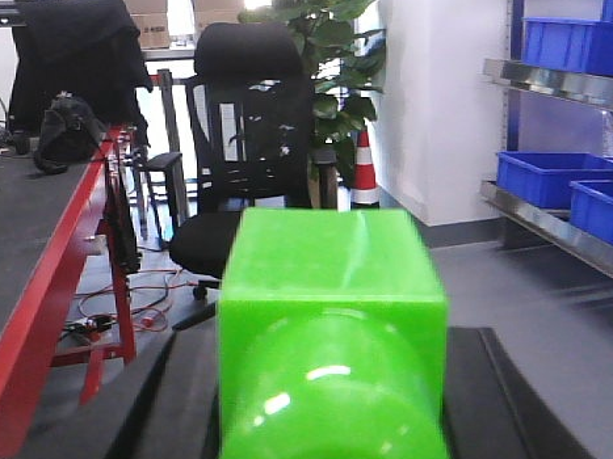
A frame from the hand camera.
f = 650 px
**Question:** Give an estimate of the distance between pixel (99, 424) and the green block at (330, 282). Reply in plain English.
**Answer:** Roughly 0.1 ft.

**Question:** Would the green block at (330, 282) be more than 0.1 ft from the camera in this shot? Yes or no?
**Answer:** yes

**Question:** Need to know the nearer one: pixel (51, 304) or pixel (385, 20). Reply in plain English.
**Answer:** Going with pixel (51, 304).

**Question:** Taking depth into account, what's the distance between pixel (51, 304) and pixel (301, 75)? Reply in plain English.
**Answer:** About 4.8 ft, straight-line.

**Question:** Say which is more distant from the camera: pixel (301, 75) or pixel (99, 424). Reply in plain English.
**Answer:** It's pixel (301, 75).

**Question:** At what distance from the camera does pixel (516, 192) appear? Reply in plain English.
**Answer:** I'd say 8.1 ft.

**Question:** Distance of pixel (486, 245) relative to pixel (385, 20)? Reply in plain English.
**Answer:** roughly 3.7 ft

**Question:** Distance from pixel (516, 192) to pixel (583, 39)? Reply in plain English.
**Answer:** approx 2.2 ft

